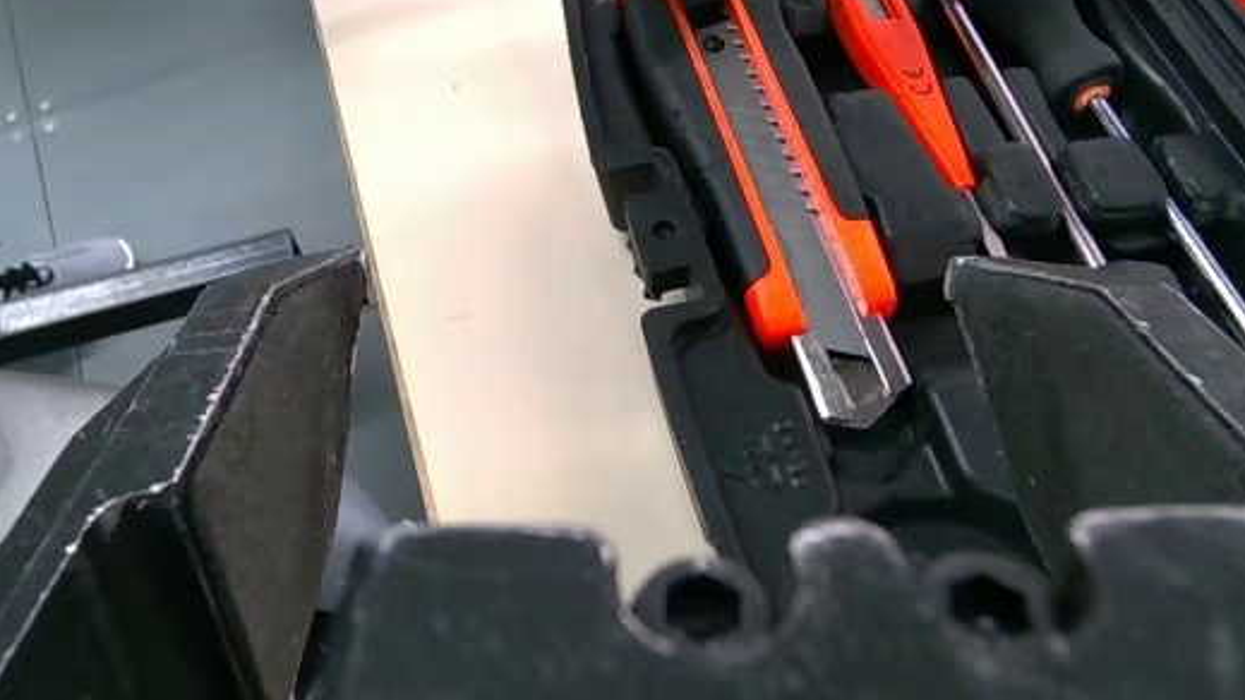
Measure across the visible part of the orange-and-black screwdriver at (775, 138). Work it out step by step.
Physical size ≈ 3.4 cm
Opposite edges: (686, 173), (827, 119)
Apparent size = sqrt((827 - 686)^2 + (173 - 119)^2) = 151 px
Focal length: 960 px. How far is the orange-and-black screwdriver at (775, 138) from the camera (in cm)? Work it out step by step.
Distance = focal length * physical size / apparent size = 960 * 3.4 / 151 = 21.6 cm
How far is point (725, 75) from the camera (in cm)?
21.5
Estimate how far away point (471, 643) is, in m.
0.047
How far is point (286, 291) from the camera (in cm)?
8.0
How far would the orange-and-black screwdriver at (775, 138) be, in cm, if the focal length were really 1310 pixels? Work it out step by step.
Distance = focal length * physical size / apparent size = 1310 * 3.4 / 151 = 29.5 cm
